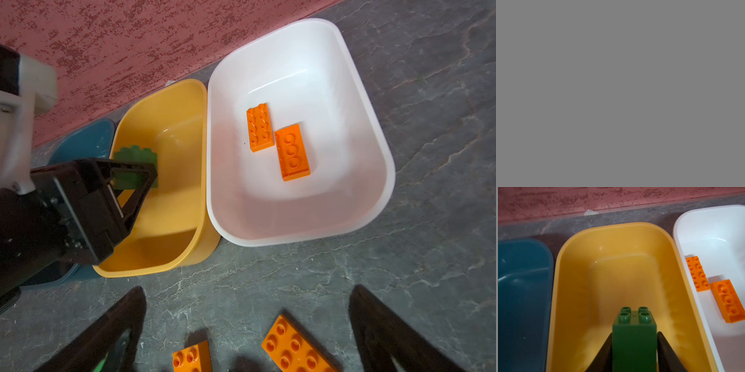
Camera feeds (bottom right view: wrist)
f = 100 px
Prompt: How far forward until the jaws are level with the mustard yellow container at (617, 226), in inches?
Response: 4.4 in

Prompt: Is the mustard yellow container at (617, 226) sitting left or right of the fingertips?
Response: Left

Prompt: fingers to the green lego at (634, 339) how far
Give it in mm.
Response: 25 mm

